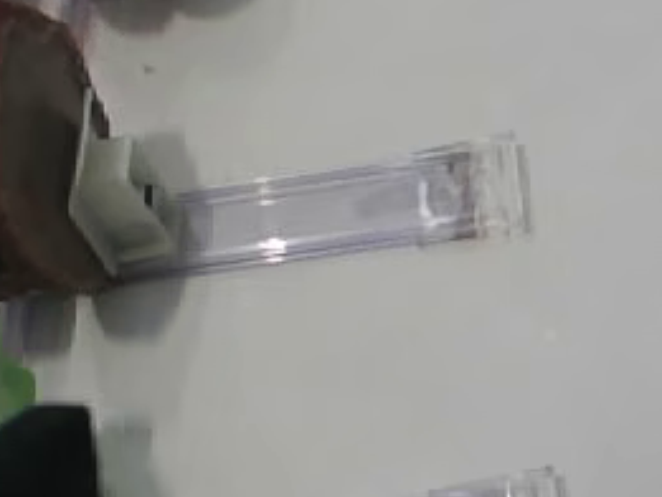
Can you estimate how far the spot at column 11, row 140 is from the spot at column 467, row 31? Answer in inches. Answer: Close to 7.0 in.
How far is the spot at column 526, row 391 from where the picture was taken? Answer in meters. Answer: About 0.367 m.
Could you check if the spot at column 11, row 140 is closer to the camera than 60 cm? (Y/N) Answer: Y.
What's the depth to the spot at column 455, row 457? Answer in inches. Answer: Somewhere near 14.2 in.
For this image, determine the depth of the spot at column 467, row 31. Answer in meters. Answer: 0.462 m from the camera.
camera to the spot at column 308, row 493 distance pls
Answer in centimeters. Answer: 36.4 cm, roughly.
